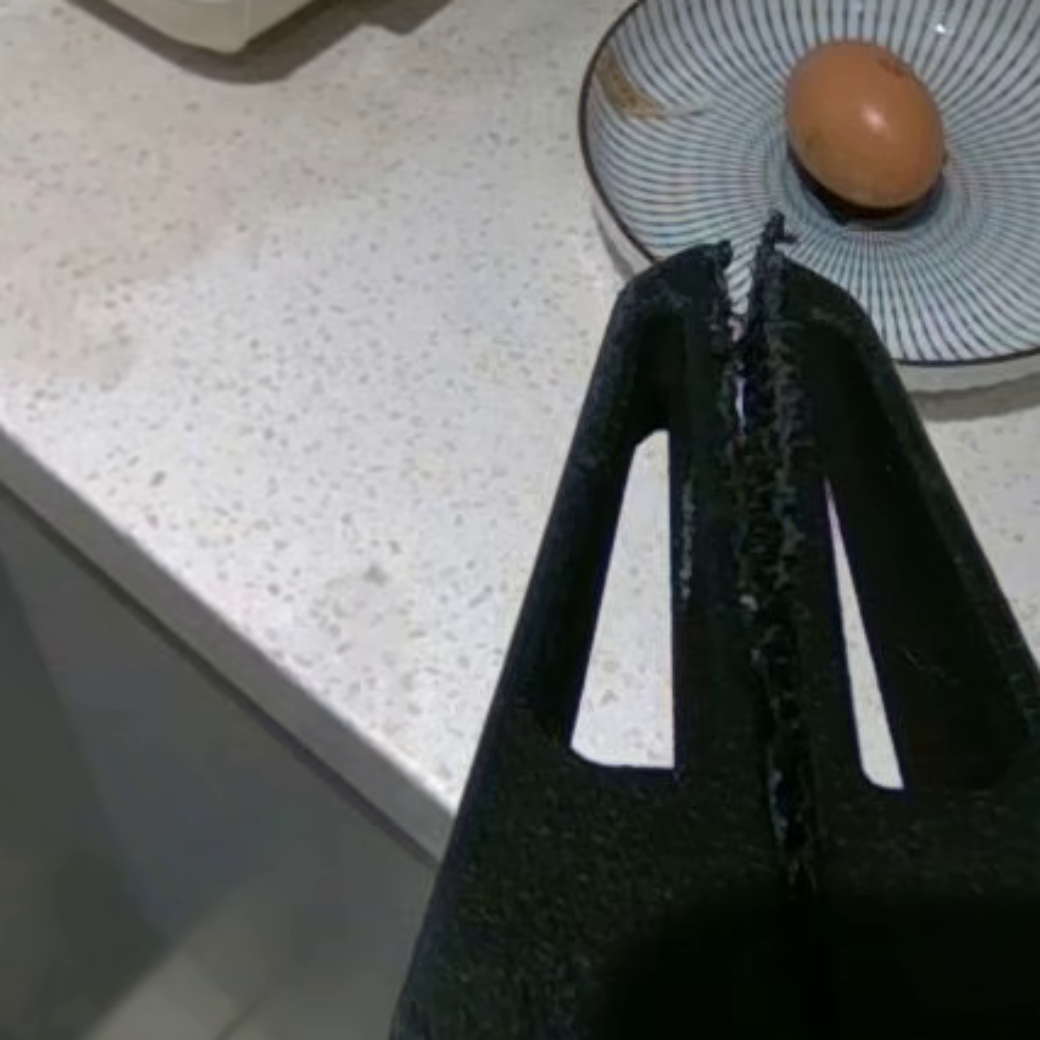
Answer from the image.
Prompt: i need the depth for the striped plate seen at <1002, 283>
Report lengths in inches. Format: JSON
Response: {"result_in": 18.4}

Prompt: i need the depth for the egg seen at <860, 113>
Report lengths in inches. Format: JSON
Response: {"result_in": 17.9}

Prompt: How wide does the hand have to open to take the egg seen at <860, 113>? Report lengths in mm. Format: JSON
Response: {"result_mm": 54}

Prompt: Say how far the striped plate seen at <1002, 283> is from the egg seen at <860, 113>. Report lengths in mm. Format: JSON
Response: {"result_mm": 66}

